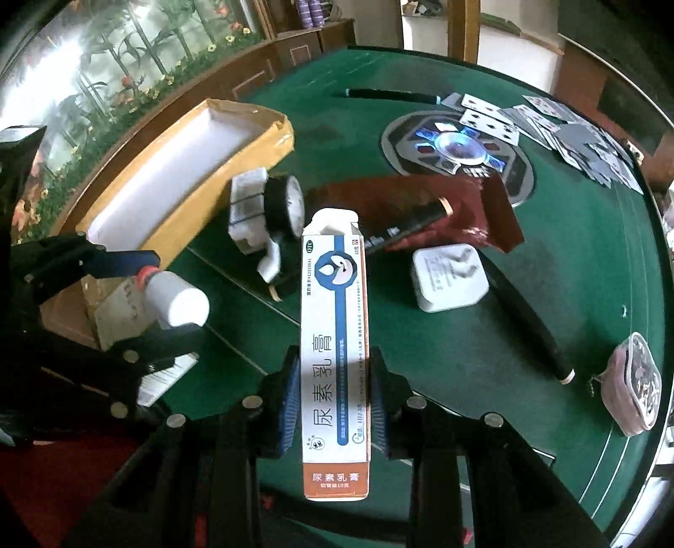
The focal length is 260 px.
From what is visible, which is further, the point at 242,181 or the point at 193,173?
the point at 193,173

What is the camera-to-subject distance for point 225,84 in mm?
847

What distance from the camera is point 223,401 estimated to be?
0.582ft

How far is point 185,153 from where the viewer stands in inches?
12.88

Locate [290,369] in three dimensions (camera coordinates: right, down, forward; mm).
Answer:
(-18, 34, 101)

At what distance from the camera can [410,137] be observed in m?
0.269

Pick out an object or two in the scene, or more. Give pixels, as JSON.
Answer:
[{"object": "pink pouch", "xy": [636, 388]}]

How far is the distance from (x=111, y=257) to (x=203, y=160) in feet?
0.804

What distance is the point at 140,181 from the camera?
0.316m

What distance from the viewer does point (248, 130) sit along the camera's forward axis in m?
0.314

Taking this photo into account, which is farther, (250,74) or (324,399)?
(250,74)

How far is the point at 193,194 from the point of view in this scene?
21.6cm

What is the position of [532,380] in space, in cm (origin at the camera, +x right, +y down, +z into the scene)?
(15.0, 7.2, 14.5)

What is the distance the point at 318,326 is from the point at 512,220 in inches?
6.45

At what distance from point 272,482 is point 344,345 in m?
0.132

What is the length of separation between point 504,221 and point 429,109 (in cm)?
24.5

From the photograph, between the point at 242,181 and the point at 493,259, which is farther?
the point at 242,181

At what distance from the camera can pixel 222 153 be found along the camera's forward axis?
30.3 centimetres
